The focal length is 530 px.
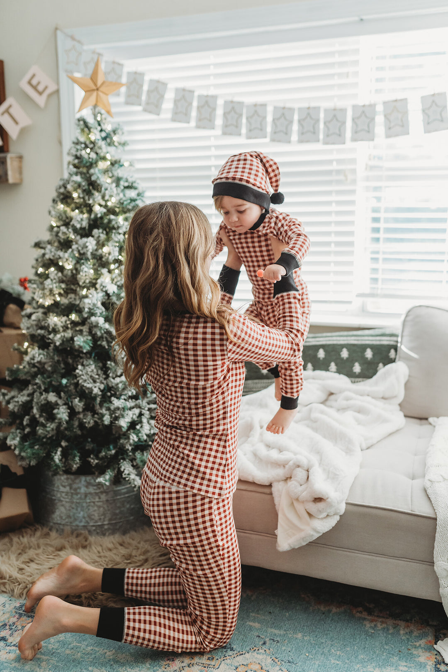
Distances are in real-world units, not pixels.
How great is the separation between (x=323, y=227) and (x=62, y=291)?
124 centimetres

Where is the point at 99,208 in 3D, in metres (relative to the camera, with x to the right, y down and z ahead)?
(-0.48, -0.50, 2.08)

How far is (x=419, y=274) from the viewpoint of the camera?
8.01 ft

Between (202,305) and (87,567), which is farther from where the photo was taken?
(87,567)

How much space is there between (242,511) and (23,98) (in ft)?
8.00

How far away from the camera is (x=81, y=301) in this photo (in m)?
2.05

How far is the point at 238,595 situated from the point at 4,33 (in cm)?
294

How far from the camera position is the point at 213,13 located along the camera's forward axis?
2455 mm

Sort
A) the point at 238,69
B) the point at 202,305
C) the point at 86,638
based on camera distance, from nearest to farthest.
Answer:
the point at 202,305
the point at 86,638
the point at 238,69

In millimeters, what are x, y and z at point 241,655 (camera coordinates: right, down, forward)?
(50, 927, 1551)

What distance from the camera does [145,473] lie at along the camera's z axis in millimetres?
1560

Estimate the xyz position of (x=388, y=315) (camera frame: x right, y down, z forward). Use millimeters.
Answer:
(780, -96, 2541)

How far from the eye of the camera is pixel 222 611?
1.49 m

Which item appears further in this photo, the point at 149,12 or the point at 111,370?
the point at 149,12

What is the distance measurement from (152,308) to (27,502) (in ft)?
4.46

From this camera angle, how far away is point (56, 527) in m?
2.18

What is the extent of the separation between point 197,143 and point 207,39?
1.54ft

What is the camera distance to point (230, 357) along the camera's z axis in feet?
4.36

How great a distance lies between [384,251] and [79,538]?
182 centimetres

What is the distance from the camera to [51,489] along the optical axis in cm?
217

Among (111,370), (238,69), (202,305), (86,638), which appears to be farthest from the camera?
(238,69)

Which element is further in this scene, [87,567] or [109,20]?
[109,20]

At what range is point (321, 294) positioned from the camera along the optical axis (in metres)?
2.60
